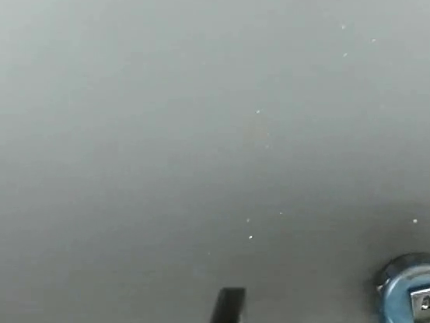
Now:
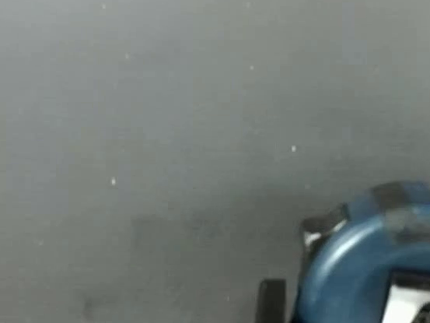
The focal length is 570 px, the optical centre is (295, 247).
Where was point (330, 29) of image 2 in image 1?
[321, 276]
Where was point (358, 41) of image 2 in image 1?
[333, 278]
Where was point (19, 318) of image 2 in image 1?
out of view
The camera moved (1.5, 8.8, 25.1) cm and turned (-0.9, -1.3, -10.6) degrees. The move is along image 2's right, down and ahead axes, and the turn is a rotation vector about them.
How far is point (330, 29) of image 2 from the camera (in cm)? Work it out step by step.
Match in image 1: (321, 276)
Lens distortion: small
Corrected for the turn = (321, 276) rotated by (0.9, 1.3, 10.6) degrees = (329, 273)
Disparity in y = 273 - 29 = 244 px
Pixels from centre = 273 - 247 = 26 px
Depth = (focal length · move down - pixels from centre · move ahead) / disparity = (570 · 8.8 - 26 · 25.1) / 244 = (5016 - 652.6) / 244 = 4363.4 / 244 = 17.9 cm
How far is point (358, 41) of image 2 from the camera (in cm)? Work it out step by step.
Match in image 1: (333, 278)
Lens distortion: small
Corrected for the turn = (333, 278) rotated by (0.9, 1.3, 10.6) degrees = (340, 277)
Disparity in y = 277 - 41 = 236 px
Pixels from centre = 277 - 247 = 30 px
Depth = (focal length · move down - pixels from centre · move ahead) / disparity = (570 · 8.8 - 30 · 25.1) / 236 = (5016 - 753) / 236 = 4263 / 236 = 18.1 cm
